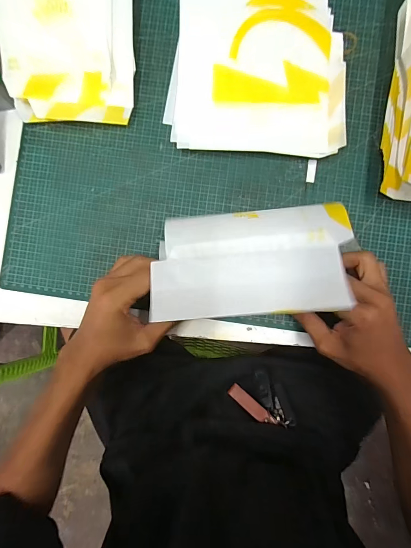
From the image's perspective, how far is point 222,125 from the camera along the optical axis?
364 millimetres

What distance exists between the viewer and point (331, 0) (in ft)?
1.216

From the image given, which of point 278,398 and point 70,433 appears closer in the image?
point 70,433

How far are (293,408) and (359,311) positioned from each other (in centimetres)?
24.4

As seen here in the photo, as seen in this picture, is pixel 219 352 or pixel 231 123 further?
pixel 219 352

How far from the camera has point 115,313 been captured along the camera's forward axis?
28.3 centimetres

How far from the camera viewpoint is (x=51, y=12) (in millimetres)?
333

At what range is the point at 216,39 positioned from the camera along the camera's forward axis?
0.366 m

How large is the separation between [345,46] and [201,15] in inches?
7.09

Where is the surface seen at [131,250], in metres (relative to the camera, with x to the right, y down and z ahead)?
(-0.090, -0.029, 0.368)

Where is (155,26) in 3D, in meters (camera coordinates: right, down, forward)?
(-0.062, -0.304, 0.371)

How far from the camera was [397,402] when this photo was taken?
31.1 cm

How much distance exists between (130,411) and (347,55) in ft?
1.817

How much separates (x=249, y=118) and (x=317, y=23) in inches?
5.42

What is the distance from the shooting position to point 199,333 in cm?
37.1

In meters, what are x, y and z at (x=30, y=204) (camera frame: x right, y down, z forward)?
(-0.214, -0.085, 0.369)

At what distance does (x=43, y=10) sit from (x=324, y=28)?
323mm

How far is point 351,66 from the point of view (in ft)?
1.223

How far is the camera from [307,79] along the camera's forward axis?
14.23 inches

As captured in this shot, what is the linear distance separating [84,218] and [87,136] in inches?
3.95

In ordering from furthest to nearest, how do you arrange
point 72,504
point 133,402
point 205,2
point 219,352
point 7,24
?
point 72,504 → point 219,352 → point 133,402 → point 205,2 → point 7,24

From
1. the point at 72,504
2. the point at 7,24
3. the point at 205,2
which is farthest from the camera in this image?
the point at 72,504

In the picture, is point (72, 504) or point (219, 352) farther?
point (72, 504)
